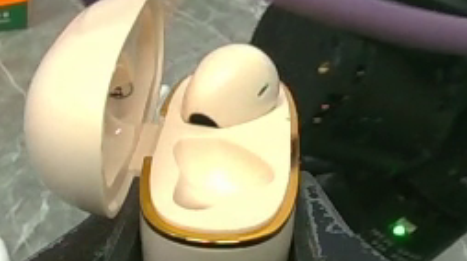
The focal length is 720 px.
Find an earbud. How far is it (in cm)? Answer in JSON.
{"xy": [234, 89], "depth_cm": 11.6}
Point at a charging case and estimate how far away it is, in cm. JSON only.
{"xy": [217, 186], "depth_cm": 10.5}
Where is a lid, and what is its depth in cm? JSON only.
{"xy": [91, 103], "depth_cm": 9.2}
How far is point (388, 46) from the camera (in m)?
0.217
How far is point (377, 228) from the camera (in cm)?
28.0
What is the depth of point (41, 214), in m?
0.495
